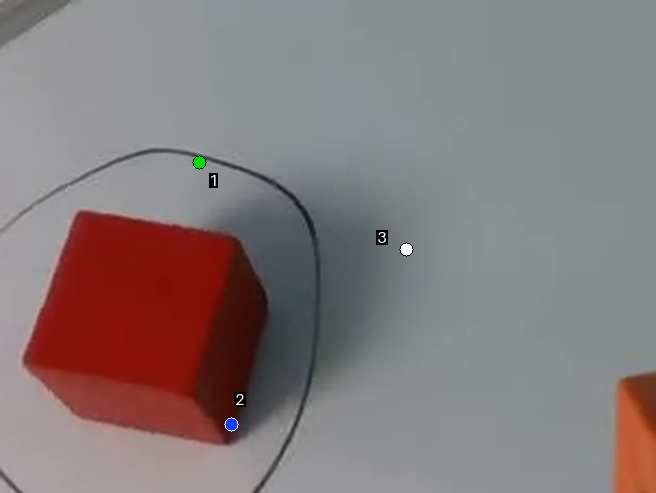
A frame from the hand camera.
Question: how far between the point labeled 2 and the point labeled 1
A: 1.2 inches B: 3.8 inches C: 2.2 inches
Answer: B

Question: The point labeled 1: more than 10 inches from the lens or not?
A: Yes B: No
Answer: A

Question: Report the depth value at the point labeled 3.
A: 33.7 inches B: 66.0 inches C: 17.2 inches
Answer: C

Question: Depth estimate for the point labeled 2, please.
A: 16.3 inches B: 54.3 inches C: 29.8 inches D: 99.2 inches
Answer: A

